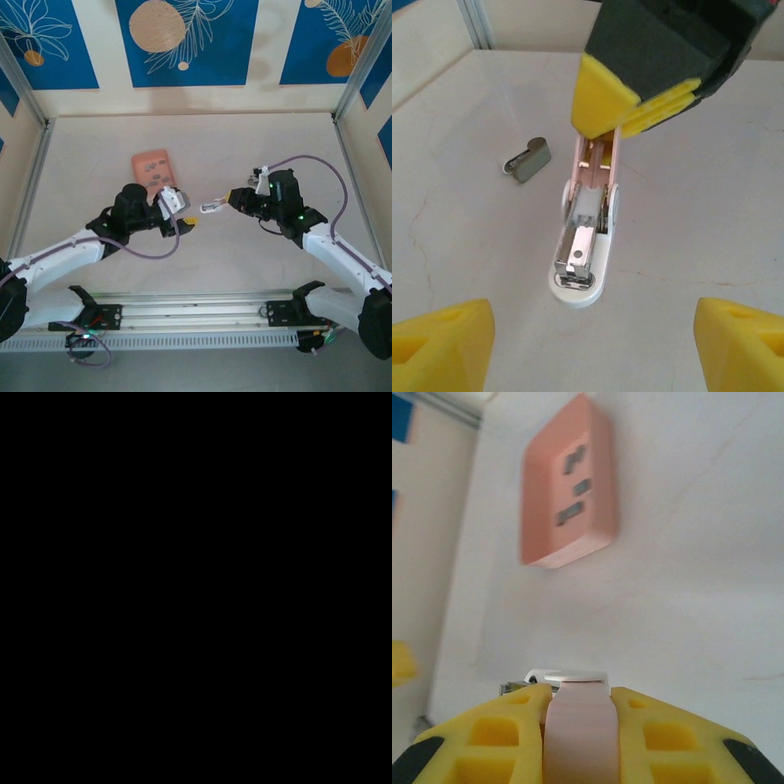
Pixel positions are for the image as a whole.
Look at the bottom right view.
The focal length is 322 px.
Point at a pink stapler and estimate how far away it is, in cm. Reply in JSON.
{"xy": [578, 736], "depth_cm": 6.7}
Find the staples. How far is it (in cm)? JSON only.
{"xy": [582, 486], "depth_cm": 38.3}
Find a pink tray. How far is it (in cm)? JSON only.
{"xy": [596, 441], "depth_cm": 33.5}
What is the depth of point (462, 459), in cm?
78.5
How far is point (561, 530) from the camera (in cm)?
40.8
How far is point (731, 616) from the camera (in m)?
0.230
